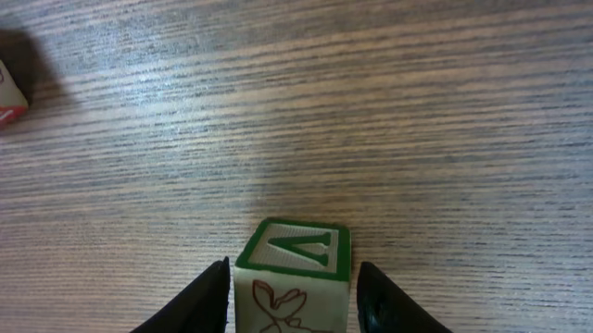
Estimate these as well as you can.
### Find the distance between the spot at (58, 189) and the camera. Answer in m. Answer in JSON.
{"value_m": 0.118}

### i need the depth for the spot at (109, 262)
Answer in m. Answer in JSON.
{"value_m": 0.123}

### distance camera the spot at (342, 183)
Answer in m. Answer in JSON.
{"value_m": 0.096}

### Roughly how much farther back than the spot at (545, 76) is the spot at (19, 154)? Answer in m. Answer in JSON.
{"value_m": 0.038}

### Please tell me the depth of the spot at (261, 166) as seen from the camera. Answer in m. Answer in JSON.
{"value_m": 0.100}

### Camera distance of the spot at (308, 28)? Answer in m. Answer in JSON.
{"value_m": 0.086}

### Give an estimate of the distance between the spot at (58, 189) and the spot at (109, 262). Answer in m. Answer in JSON.
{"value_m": 0.035}

